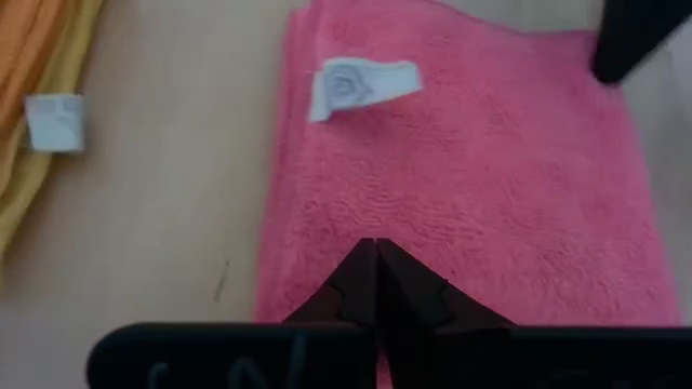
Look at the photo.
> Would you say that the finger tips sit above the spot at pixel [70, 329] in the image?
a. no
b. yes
b
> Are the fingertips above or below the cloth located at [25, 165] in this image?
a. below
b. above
a
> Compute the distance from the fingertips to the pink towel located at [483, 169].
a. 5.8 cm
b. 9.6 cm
a
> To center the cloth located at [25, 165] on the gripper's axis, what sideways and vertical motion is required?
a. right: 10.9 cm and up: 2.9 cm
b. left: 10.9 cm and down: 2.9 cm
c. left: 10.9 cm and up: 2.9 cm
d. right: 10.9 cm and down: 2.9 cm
c
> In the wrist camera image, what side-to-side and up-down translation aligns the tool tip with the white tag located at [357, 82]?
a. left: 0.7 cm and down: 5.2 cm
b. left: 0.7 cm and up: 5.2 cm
b
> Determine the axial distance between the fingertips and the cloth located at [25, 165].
0.6 cm
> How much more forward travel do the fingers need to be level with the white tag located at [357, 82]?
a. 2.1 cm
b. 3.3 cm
b
